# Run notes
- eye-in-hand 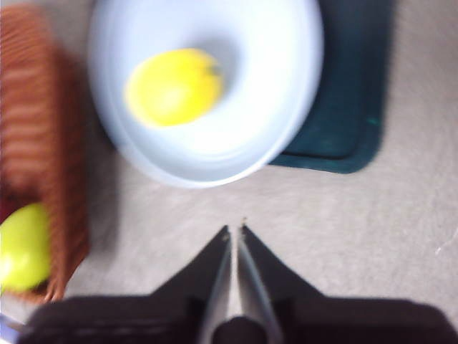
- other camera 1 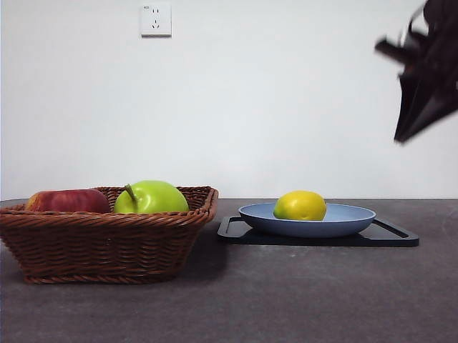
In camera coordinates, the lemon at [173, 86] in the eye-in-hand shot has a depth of 220 millimetres.
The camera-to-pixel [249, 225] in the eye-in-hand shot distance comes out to 275 millimetres.
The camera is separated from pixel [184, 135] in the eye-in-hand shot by 279 millimetres.
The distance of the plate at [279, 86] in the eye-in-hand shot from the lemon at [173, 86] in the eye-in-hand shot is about 75 millimetres.
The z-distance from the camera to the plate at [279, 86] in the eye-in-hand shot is 233 millimetres.
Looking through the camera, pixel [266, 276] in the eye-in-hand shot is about 88 millimetres away.
